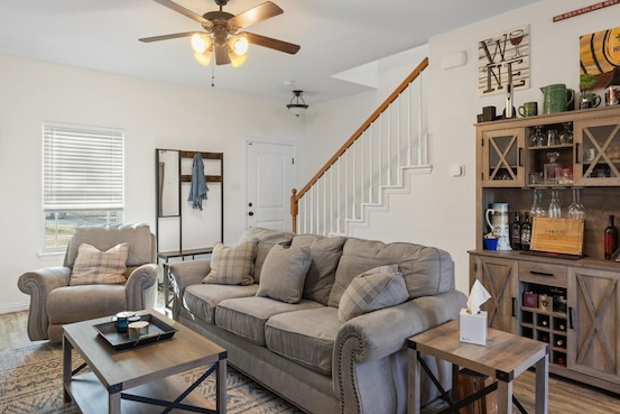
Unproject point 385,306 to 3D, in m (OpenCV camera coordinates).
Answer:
(0.42, 0.56, 2.32)

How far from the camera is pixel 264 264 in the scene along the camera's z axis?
3.23 meters

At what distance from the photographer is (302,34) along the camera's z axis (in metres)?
3.89

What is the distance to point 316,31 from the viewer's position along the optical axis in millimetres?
3852

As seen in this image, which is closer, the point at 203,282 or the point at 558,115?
the point at 558,115

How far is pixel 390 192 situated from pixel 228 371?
2400mm

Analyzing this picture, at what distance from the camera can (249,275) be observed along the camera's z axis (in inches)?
140

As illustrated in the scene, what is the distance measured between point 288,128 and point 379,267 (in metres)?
4.71

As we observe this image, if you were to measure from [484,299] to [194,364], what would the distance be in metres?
1.46

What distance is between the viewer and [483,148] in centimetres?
334

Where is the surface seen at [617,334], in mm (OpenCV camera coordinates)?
(1895, 788, 2615)

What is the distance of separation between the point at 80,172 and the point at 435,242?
4118 mm

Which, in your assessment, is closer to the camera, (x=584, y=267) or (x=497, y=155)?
(x=584, y=267)

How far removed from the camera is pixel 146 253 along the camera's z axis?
409 cm

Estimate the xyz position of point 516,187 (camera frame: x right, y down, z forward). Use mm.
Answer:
(1657, -154, 3362)

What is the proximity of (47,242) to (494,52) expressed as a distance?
5036 mm

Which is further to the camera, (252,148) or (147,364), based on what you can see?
(252,148)

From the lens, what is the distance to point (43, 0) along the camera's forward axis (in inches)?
123

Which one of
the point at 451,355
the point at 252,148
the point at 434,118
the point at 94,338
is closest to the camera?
the point at 451,355

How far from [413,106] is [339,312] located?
385 cm

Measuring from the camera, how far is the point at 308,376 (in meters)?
2.31

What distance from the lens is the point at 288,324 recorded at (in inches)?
96.8

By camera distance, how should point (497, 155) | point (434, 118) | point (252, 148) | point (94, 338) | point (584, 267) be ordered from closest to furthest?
point (94, 338) < point (584, 267) < point (497, 155) < point (434, 118) < point (252, 148)
